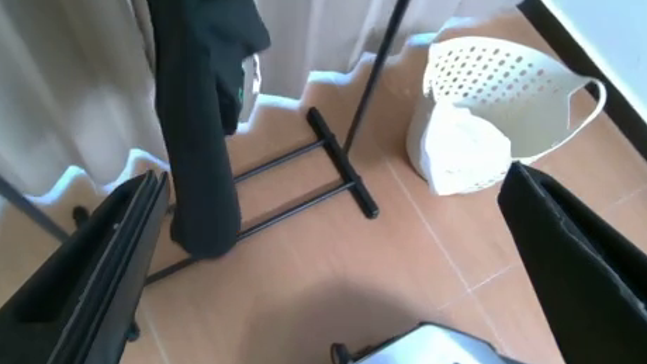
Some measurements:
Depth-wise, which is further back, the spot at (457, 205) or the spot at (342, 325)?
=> The spot at (457, 205) is the farther one.
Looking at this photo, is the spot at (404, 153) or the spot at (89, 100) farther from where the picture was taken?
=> The spot at (404, 153) is deeper.
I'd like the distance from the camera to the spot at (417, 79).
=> 1.65 m.
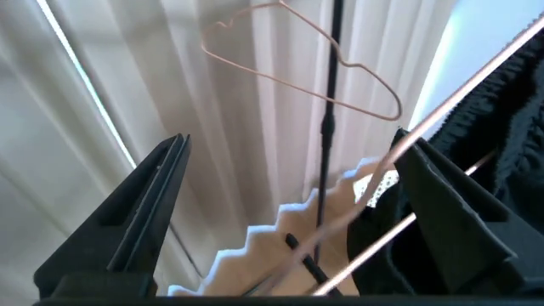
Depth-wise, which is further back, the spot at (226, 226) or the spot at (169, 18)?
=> The spot at (226, 226) is the farther one.
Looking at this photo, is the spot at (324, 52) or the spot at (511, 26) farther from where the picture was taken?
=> The spot at (511, 26) is deeper.
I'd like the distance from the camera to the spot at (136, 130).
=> 0.71 m.
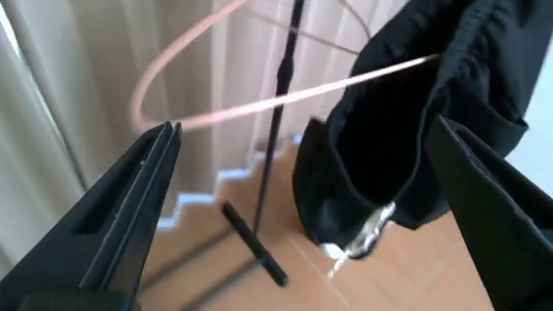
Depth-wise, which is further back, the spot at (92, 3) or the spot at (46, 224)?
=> The spot at (46, 224) is the farther one.
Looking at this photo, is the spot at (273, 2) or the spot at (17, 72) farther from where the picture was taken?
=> The spot at (273, 2) is deeper.
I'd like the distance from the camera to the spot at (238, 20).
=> 0.89 m.
